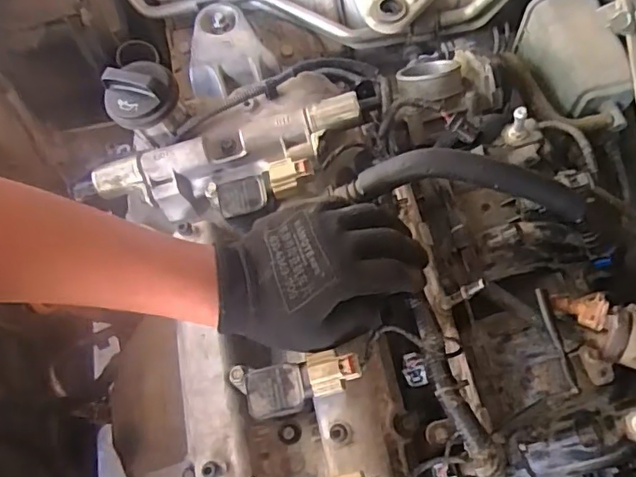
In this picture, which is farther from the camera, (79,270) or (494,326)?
(494,326)

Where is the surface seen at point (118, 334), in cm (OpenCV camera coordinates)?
(-29.0, 14.0, 79.4)

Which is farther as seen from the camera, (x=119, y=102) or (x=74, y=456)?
(x=74, y=456)

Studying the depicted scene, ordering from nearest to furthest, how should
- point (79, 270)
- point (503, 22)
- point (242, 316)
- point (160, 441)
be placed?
1. point (79, 270)
2. point (242, 316)
3. point (160, 441)
4. point (503, 22)

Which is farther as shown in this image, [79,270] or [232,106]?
[232,106]

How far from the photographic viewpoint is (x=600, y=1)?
0.595 metres

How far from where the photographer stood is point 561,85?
1.870 ft

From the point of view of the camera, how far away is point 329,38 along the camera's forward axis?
674mm

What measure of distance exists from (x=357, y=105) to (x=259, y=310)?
0.644 ft

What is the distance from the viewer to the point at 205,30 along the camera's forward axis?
62.0cm

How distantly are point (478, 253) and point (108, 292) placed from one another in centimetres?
29.7

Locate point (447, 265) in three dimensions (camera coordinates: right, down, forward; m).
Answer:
(0.115, 0.024, 0.476)

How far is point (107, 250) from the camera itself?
337mm

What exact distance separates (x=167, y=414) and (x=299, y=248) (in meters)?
0.280

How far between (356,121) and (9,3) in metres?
0.457

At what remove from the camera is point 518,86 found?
0.564 meters

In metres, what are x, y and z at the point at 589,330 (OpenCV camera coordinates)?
(0.196, 0.066, 0.386)

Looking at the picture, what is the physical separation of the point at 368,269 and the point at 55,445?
53.9 cm

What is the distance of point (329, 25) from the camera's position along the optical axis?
660 millimetres

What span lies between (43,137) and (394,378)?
521 mm

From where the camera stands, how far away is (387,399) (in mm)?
410

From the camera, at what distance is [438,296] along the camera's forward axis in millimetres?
438

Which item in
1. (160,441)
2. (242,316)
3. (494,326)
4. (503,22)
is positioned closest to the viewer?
(242,316)
